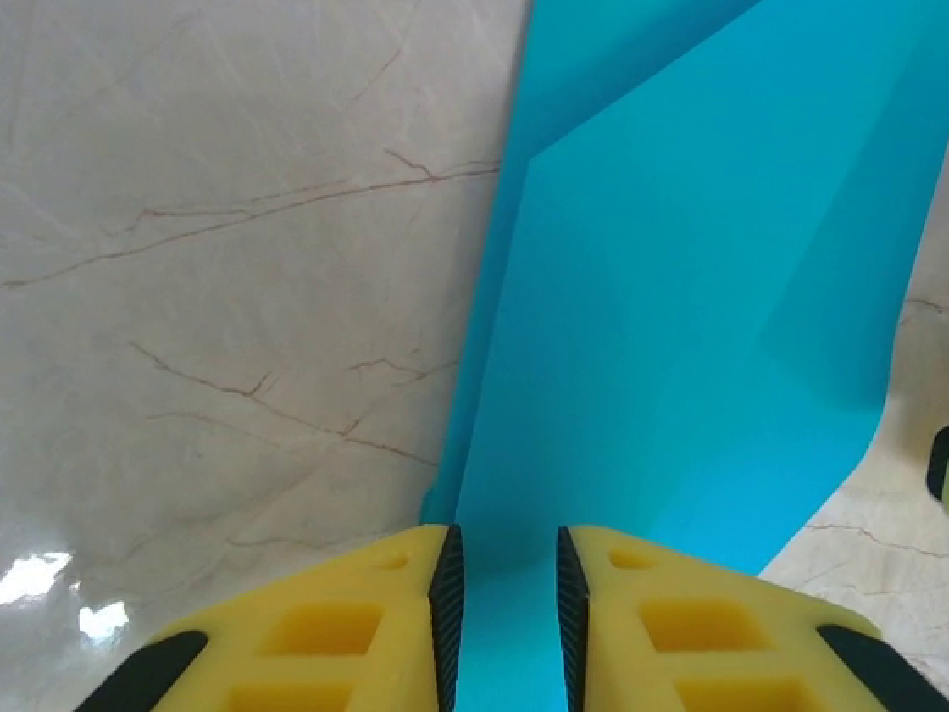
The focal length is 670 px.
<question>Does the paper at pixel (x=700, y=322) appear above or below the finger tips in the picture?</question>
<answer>Above</answer>
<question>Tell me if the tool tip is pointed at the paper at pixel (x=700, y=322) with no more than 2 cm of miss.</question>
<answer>Nope</answer>
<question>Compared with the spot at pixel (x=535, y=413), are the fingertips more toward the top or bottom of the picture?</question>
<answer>Bottom</answer>
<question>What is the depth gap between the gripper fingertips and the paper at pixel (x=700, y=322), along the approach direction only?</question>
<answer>Approximately 0.034 m</answer>
